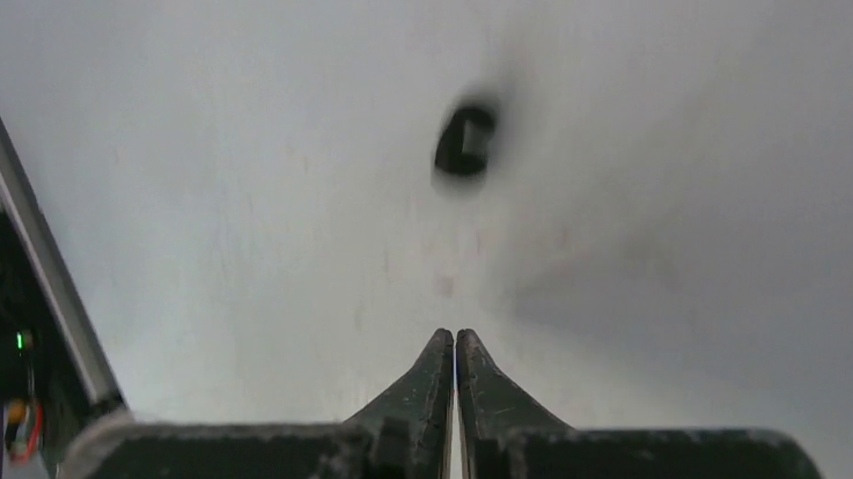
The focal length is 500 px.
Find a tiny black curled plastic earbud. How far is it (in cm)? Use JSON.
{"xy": [470, 130], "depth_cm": 15.2}
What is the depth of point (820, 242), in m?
0.112
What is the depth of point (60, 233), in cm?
31.0
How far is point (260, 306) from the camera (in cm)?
21.9
